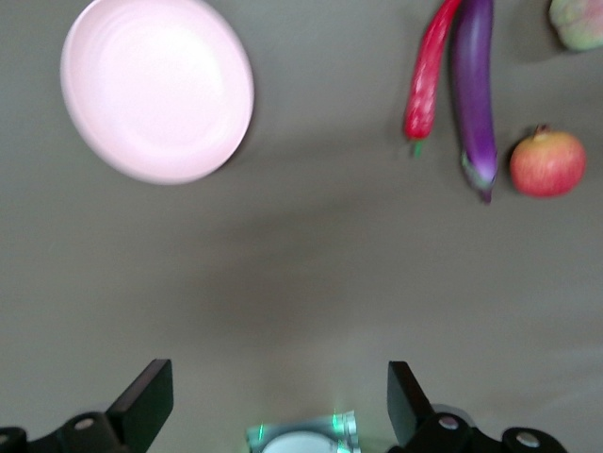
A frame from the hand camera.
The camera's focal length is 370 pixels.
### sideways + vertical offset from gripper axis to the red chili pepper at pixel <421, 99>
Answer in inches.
5.6 inches right, 7.4 inches up

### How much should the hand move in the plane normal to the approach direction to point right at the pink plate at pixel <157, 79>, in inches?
6.0 inches left, 8.1 inches up

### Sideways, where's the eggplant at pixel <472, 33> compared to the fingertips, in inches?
7.2 inches right

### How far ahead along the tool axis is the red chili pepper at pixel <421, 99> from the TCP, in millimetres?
261 millimetres

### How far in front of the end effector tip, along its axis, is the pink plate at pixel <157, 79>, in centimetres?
25.4 centimetres

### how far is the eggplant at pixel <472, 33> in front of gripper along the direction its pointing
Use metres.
0.232 metres

